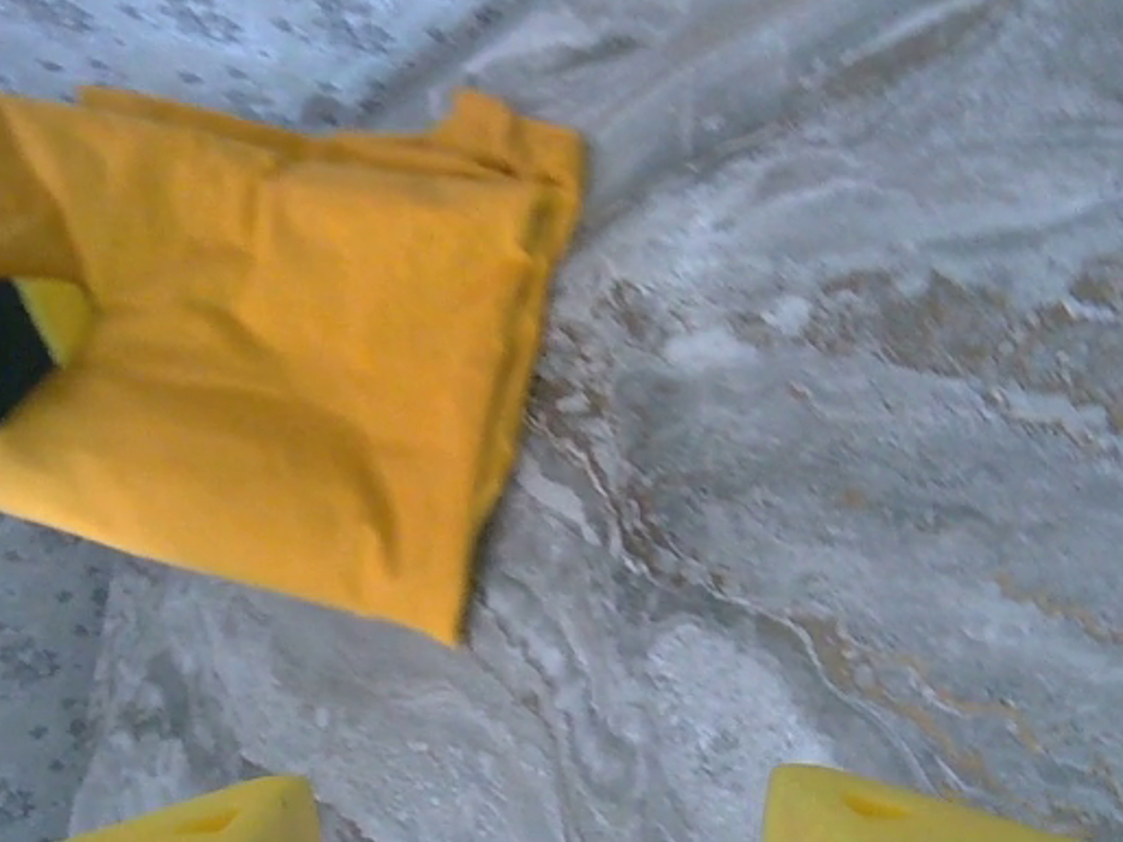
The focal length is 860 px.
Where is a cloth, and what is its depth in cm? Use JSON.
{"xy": [282, 412], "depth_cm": 35.8}
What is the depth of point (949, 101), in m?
0.242
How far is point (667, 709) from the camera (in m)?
0.271
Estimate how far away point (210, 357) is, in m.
0.358
